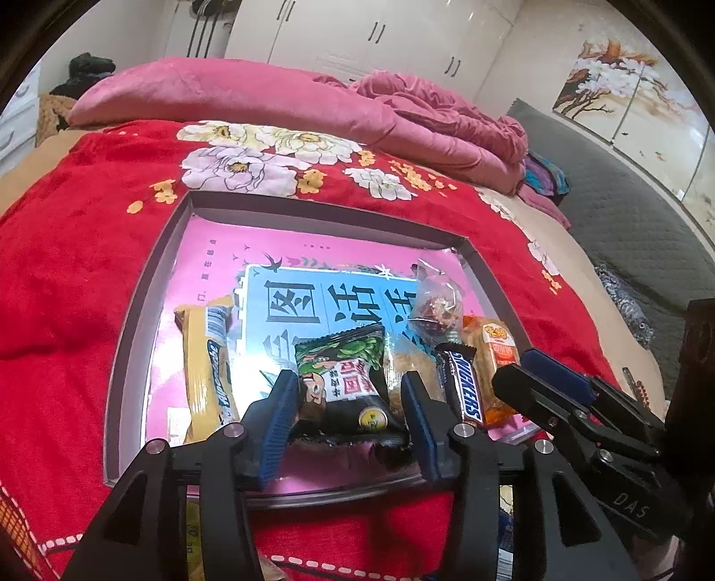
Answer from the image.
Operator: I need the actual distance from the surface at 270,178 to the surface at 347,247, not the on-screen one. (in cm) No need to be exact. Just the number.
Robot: 13
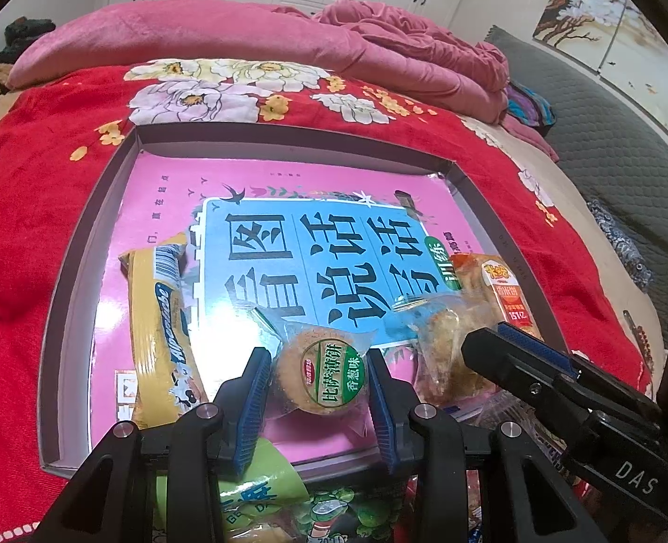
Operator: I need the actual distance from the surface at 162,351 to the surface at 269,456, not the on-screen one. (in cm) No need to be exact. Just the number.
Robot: 5
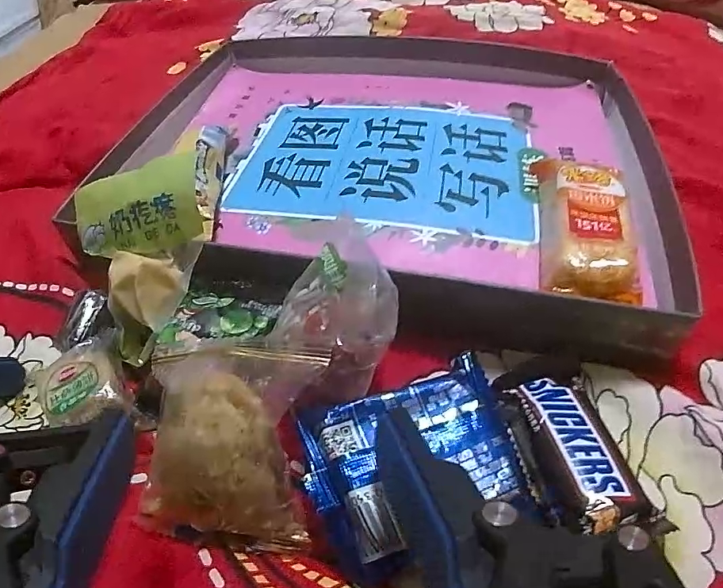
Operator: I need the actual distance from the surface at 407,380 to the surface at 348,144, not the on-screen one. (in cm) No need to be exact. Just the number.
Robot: 16
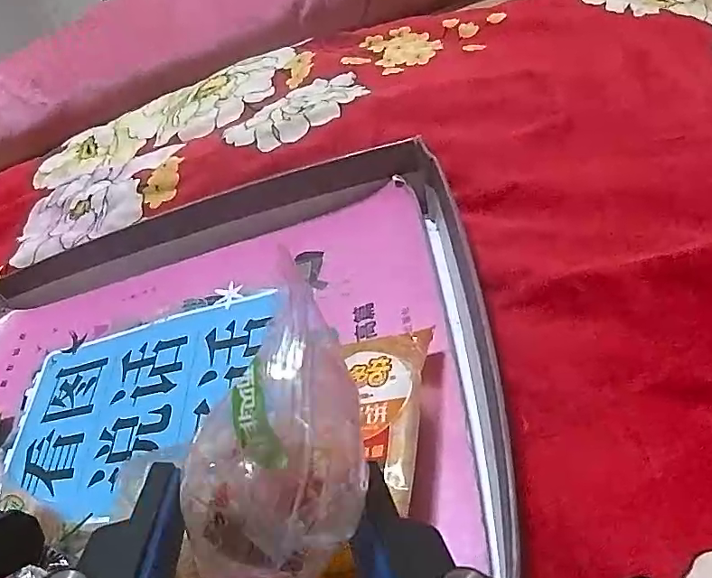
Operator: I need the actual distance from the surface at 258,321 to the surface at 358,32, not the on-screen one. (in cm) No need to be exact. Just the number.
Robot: 34
